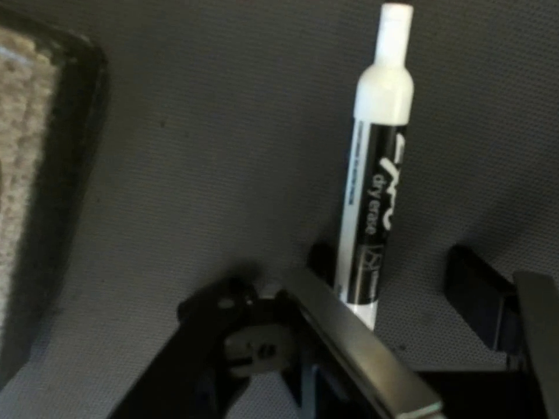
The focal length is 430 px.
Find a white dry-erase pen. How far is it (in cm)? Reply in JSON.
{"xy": [386, 83], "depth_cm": 13.0}
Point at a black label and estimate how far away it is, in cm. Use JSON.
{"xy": [381, 173], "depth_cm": 13.8}
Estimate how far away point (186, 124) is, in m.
0.143
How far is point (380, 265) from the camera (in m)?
0.152
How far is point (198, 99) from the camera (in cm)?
14.0
